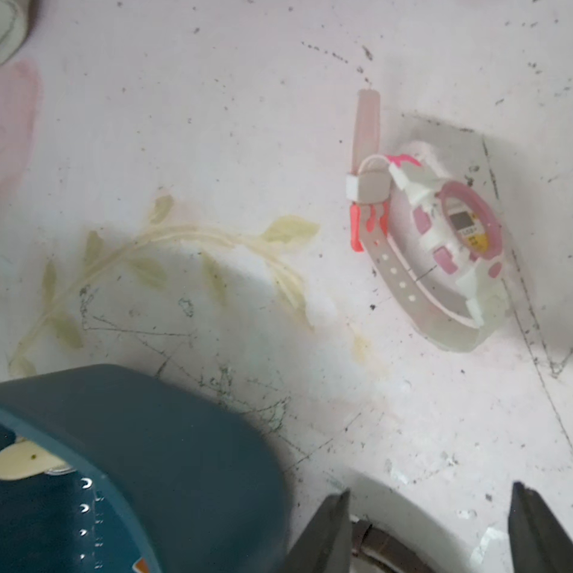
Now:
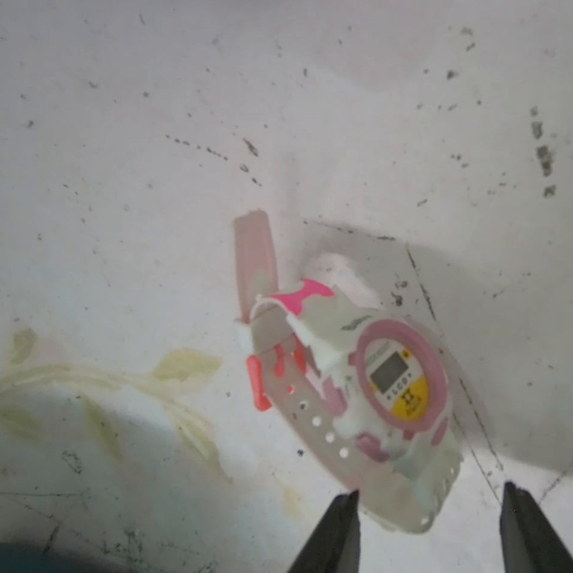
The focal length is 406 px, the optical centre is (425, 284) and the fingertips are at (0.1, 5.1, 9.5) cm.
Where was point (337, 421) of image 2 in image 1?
[423, 237]
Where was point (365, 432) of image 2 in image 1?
[442, 245]
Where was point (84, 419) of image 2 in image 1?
[201, 271]
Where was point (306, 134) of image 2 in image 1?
[413, 43]
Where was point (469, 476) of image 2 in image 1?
[509, 334]
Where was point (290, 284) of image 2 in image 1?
[389, 153]
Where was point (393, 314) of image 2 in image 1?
[466, 187]
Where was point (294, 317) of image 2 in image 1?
[395, 167]
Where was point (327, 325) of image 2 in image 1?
[419, 177]
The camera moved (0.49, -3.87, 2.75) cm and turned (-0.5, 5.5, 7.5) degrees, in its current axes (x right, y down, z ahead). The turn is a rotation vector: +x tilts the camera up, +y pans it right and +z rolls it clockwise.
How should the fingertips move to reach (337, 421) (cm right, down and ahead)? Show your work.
Same point in image 1: (423, 237)
Lens distortion: small
With the camera's turn undone = (423, 237) rotated by (0.5, -5.5, -7.5) degrees = (378, 236)
Shift in y = 236 - 421 = -185 px
Pixels from centre = 236 - 284 = -48 px
Depth = (focal length × move down - pixels from centre × move ahead) / shift = (406 × (-3.87) - (-48) × 2.75) / (-185) = (-1571.22 - (-132)) / (-185) = -1439.22 / (-185) = 7.8 cm
Right of the camera = (x - centre x) × depth / focal length = (337 - 425) × 7.8 / 406 = -1.7 cm
Down from the camera = (y - centre y) × depth / focal length = (421 - 284) × 7.8 / 406 = 2.6 cm
Offset = (right, down, depth) - fingertips = (-1.7, 2.6, 7.8) - (0.1, 5.1, 9.5) = (-1.8, -2.5, -1.7) cm
Would closing now pinch that exact spot? no
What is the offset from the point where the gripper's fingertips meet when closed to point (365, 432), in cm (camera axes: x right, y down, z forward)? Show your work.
Same point in image 1: (442, 245)
Lens distortion: small
With the camera's turn undone = (442, 245) rotated by (0.5, -5.5, -7.5) degrees = (398, 242)
Shift in y = 242 - 432 = -190 px
Pixels from centre = 242 - 284 = -42 px
Depth = (focal length × move down - pixels from centre × move ahead) / shift = (406 × (-3.87) - (-42) × 2.75) / (-190) = (-1571.22 - (-115.5)) / (-190) = -1455.72 / (-190) = 7.7 cm
Right of the camera ≈ -1.1 cm
Down from the camera ≈ 2.6 cm
Offset = (right, down, depth) - fingertips = (-1.1, 2.6, 7.7) - (0.1, 5.1, 9.5) = (-1.2, -2.5, -1.8) cm
Would closing now pinch that exact spot? no
